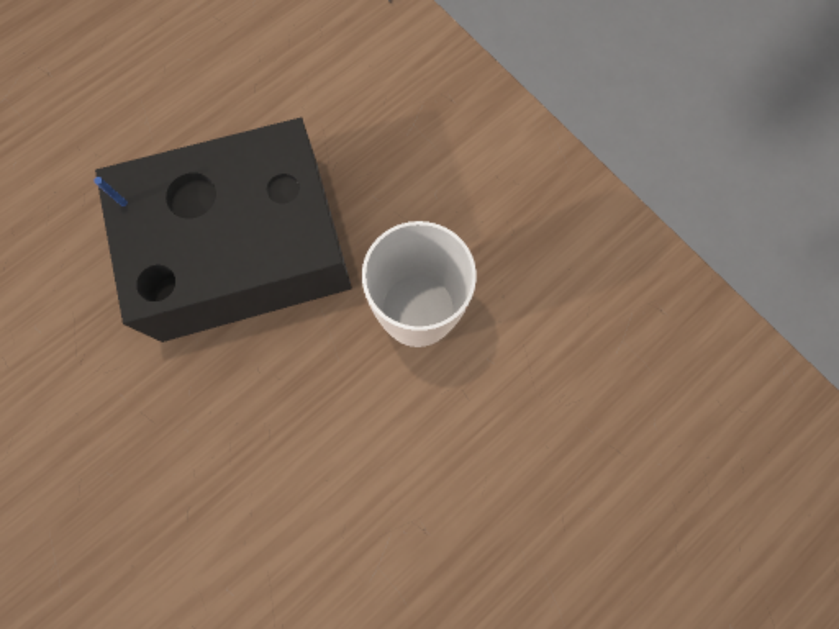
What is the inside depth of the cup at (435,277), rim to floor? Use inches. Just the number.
3
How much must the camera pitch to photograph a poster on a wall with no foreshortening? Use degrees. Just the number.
76
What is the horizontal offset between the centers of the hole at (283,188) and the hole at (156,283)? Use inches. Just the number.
3
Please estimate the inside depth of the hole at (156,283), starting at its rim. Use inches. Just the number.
1
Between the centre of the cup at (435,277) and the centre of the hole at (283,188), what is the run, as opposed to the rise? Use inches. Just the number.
4
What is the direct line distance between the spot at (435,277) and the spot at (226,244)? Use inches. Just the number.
5
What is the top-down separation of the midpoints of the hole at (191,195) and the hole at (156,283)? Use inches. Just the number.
2
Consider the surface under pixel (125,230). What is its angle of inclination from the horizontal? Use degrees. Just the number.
0
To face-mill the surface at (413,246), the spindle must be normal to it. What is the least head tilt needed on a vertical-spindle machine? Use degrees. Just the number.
86
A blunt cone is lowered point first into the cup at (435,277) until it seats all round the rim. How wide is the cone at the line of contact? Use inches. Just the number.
2
